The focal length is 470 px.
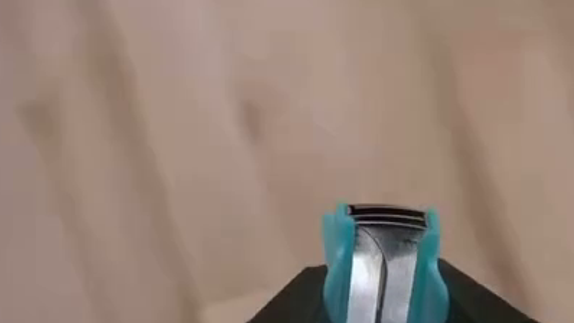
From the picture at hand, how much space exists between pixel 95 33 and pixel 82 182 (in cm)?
6.6

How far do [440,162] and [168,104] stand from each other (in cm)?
12.3

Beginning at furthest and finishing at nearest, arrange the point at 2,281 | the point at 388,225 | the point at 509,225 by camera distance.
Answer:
the point at 2,281
the point at 509,225
the point at 388,225

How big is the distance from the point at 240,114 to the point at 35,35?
0.097 meters

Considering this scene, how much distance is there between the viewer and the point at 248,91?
21.1 cm

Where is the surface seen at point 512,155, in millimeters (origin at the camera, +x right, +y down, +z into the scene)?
(100, -3, 198)

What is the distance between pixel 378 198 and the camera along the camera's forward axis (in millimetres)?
203

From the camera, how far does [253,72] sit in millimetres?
211

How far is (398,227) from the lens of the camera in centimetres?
9.1

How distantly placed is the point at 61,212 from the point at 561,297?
0.228 m

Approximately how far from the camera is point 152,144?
21.4cm

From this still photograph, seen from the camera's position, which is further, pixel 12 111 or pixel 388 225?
pixel 12 111

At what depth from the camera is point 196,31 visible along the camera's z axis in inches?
8.43

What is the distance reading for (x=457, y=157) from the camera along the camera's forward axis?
0.200 meters

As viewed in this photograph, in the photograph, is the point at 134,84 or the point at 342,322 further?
the point at 134,84

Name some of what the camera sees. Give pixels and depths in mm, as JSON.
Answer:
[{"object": "teal staple remover", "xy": [378, 304], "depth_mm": 94}]

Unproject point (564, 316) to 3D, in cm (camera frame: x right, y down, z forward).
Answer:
(12.4, 6.9, 19.3)

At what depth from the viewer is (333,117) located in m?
0.207
